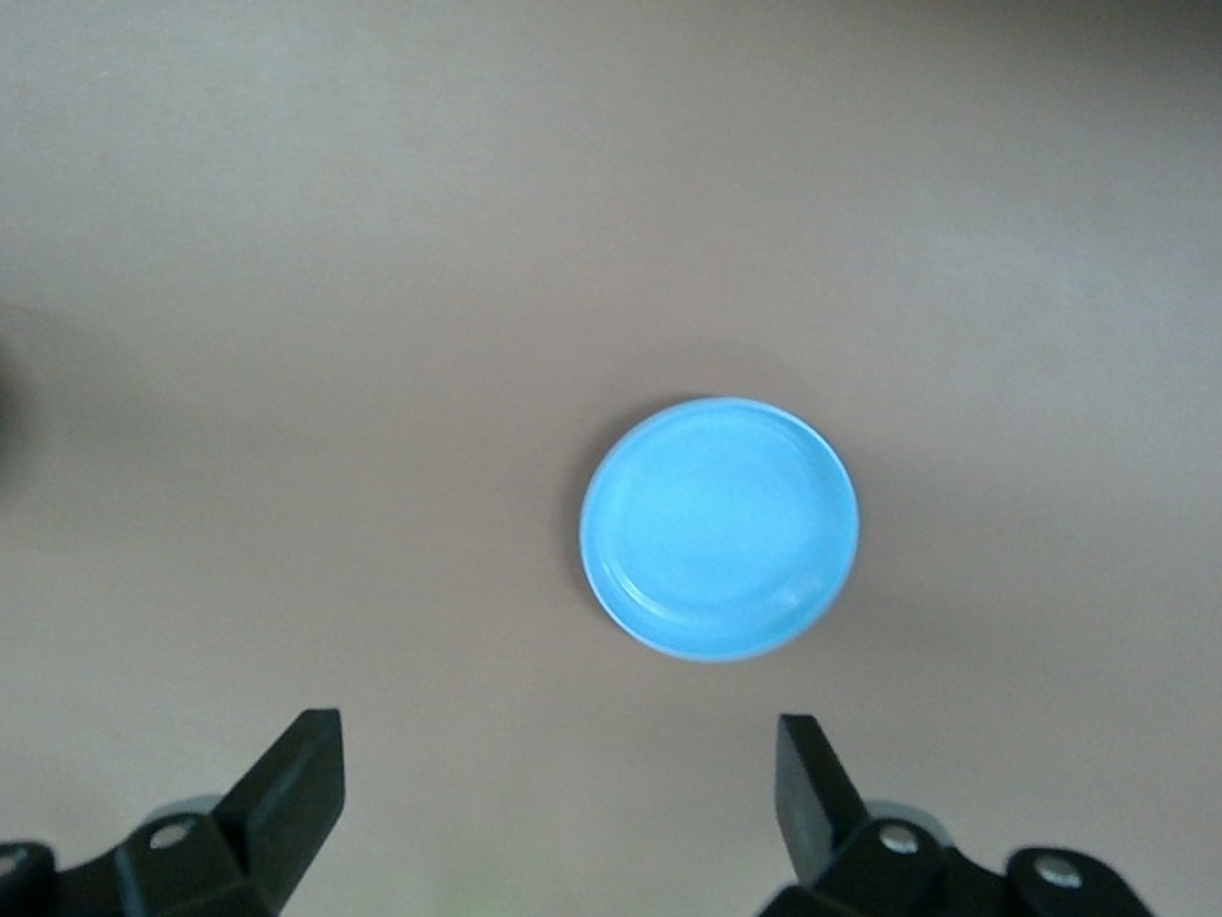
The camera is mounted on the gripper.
> Do you know how wide the plate is? I need it in metres. Roughly is fine. Digits only.
0.20
> From the camera, how far is the plate? I need it in metres. Roughly is fine. Digits only.
0.54
